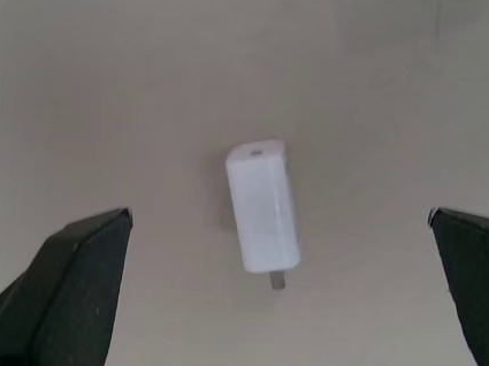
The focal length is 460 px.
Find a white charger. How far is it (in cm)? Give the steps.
Pixel: (256, 165)
Edges: (236, 220), (293, 211)
Size in pixels = √((293 - 236)² + (220 - 211)²) = 58 px
True size ≈ 2.4 cm
Depth = focal length · true size / size in pixels = 460 · 2.4 / 58 = 19.0 cm
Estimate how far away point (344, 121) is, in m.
0.198
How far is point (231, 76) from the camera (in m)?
0.200
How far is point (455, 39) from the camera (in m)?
0.180
